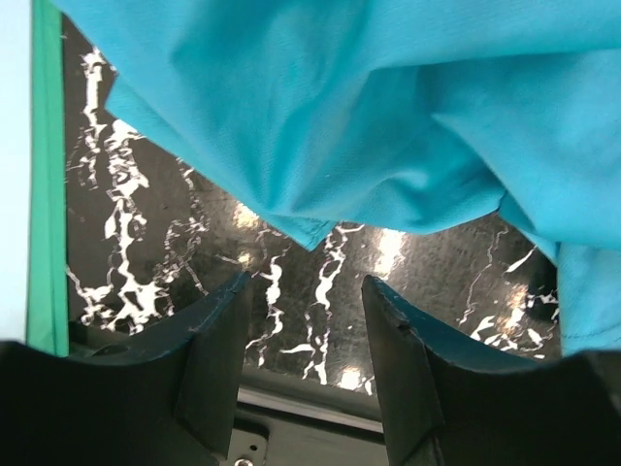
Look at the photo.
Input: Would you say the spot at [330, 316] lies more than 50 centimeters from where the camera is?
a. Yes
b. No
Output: b.
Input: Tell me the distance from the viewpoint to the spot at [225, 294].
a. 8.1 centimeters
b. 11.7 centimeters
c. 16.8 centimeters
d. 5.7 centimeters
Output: b.
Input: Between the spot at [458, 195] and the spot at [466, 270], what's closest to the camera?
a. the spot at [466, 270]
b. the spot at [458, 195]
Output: b.
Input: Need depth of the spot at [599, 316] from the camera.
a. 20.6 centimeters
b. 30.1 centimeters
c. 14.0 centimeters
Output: a.
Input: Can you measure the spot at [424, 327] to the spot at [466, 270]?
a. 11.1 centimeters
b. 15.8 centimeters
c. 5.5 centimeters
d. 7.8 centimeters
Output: b.
